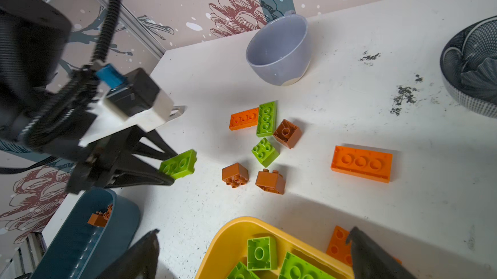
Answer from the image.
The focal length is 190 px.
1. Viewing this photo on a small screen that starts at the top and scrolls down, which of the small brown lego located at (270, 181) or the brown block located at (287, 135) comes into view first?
the brown block
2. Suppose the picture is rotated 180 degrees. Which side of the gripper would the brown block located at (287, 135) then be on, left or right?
left
